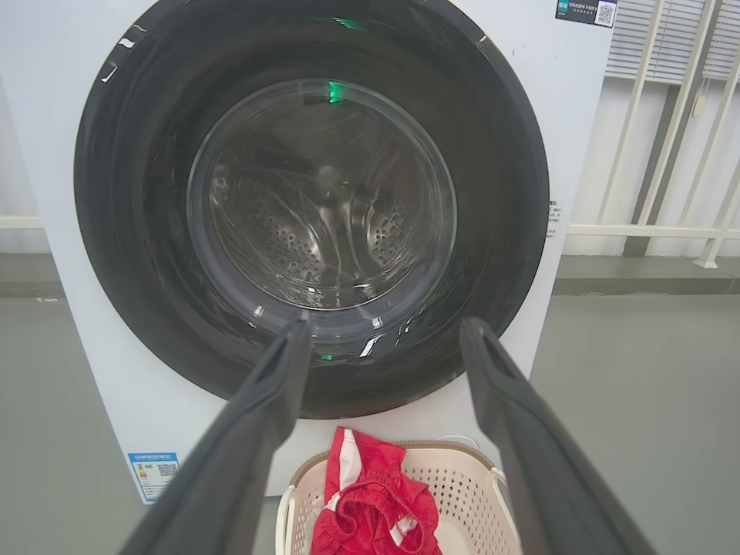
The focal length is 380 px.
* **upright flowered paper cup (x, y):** no upright flowered paper cup in view
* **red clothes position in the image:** (370, 509)
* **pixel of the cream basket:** (462, 486)
